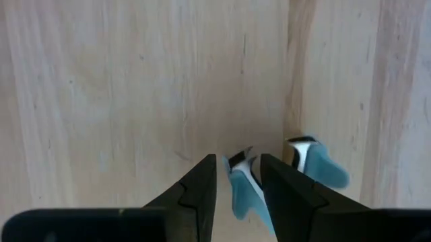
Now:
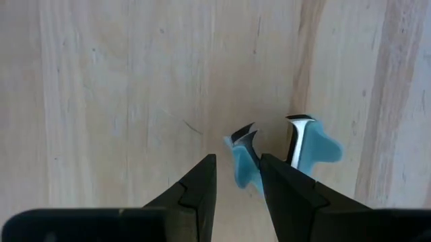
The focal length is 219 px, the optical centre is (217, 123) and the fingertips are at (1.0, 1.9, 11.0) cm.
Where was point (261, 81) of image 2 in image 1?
[252, 102]
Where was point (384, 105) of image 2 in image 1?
[383, 116]
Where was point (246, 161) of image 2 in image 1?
[245, 188]
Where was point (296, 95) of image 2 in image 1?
[290, 115]
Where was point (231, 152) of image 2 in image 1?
[229, 179]
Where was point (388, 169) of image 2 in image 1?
[392, 183]
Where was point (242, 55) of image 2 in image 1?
[230, 76]
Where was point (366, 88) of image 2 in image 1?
[364, 101]
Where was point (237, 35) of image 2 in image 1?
[222, 55]
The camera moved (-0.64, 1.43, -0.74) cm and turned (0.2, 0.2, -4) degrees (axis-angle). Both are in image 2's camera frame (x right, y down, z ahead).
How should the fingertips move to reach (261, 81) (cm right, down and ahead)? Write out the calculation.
Match in image 1: (252, 102)
Lens distortion: small
Corrected for the turn = (252, 102) rotated by (-0.2, -0.2, 4) degrees = (253, 105)
Shift in y = 105 - 81 = 24 px
Pixels from centre = 105 - 123 = -18 px
Depth = (focal length * move down - pixels from centre * move ahead) / shift = (219 * 1.43 - (-18) * (-0.74)) / 24 = (313.17 - 13.32) / 24 = 299.85 / 24 = 12.5 cm
Right of the camera = (x - centre x) * depth / focal length = (261 - 217) * 12.5 / 219 = 2.5 cm
Down from the camera = (y - centre y) * depth / focal length = (81 - 123) * 12.5 / 219 = -2.4 cm
Offset = (right, down, depth) - fingertips = (2.5, -2.4, 12.5) - (1.0, 1.9, 11.0) = (1.5, -4.3, 1.5) cm
Between the fingers? no
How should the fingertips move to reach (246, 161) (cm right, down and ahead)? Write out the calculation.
Match in image 1: (245, 188)
Lens distortion: small
Corrected for the turn = (245, 188) rotated by (-0.2, -0.2, 4) degrees = (240, 191)
Shift in y = 191 - 161 = 30 px
Pixels from centre = 191 - 123 = 68 px
Depth = (focal length * move down - pixels from centre * move ahead) / shift = (219 * 1.43 - 68 * (-0.74)) / 30 = (313.17 - (-50.32)) / 30 = 363.49 / 30 = 12.1 cm
Right of the camera = (x - centre x) * depth / focal length = (246 - 217) * 12.1 / 219 = 1.6 cm
Down from the camera = (y - centre y) * depth / focal length = (161 - 123) * 12.1 / 219 = 2.1 cm
Offset = (right, down, depth) - fingertips = (1.6, 2.1, 12.1) - (1.0, 1.9, 11.0) = (0.6, 0.2, 1.1) cm
Between the fingers? maybe
